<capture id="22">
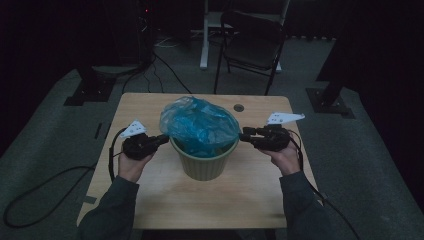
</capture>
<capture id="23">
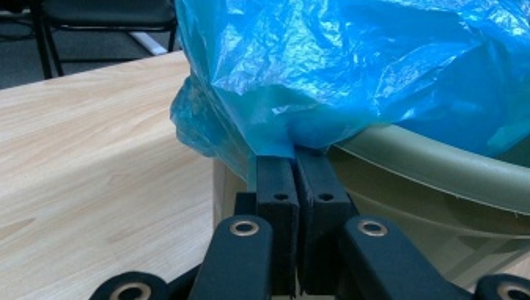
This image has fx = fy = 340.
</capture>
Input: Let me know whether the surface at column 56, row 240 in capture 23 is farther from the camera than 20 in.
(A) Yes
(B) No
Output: B
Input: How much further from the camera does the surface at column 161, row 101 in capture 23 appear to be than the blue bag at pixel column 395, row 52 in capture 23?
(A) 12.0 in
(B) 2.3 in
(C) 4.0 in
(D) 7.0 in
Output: A
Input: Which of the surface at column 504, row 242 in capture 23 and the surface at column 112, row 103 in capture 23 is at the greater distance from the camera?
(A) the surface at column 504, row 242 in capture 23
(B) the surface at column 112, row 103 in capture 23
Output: B
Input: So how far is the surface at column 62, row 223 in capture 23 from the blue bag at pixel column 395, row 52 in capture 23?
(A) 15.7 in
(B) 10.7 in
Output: B
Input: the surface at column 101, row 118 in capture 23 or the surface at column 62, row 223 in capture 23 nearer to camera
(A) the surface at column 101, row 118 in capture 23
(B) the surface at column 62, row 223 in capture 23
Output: B
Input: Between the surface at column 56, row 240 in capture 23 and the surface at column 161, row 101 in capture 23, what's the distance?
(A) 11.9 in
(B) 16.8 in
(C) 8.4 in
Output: C
